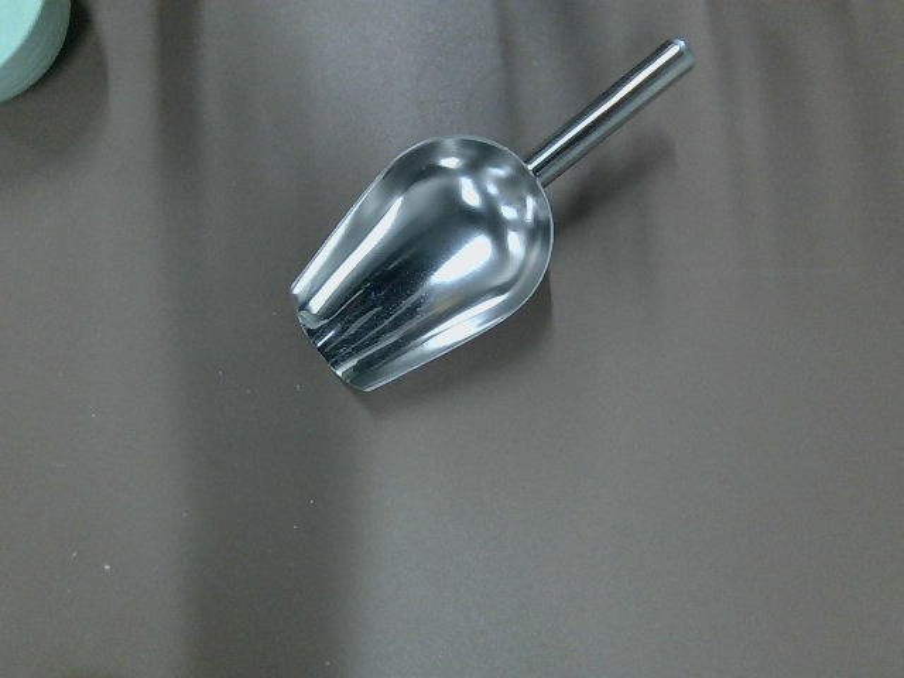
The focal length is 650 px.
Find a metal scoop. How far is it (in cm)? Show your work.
Pixel: (424, 274)
Opposite edges: (440, 139), (551, 249)
Apparent size = √((551 − 440)² + (249 − 139)²) = 156 px
Real size ≈ 7.7 cm
Distance = focal length × real size ÷ apparent size = 650 × 7.7 ÷ 156 = 32.1 cm
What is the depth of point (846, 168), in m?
0.356
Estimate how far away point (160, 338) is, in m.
0.358
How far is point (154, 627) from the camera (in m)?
0.347
